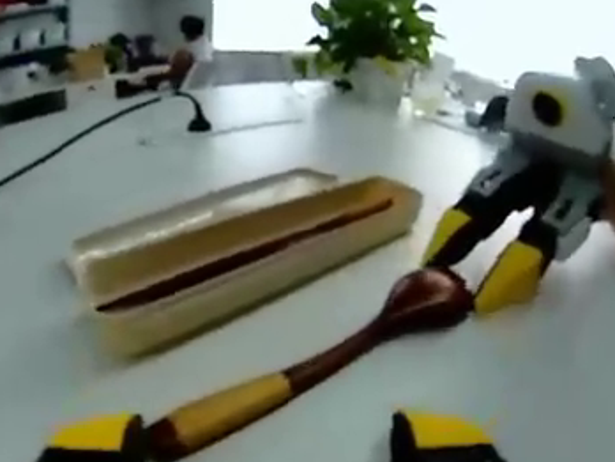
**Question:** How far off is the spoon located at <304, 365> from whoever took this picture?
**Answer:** The depth of the spoon located at <304, 365> is 14.1 cm.

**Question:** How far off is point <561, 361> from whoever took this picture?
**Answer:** The depth of point <561, 361> is 15.3 cm.

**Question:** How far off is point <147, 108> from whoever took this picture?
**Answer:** The depth of point <147, 108> is 73.9 cm.

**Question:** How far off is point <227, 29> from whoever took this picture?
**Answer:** The depth of point <227, 29> is 373.8 cm.

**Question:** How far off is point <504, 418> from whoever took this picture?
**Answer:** The depth of point <504, 418> is 12.4 cm.

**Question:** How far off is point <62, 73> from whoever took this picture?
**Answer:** The depth of point <62, 73> is 239.1 cm.

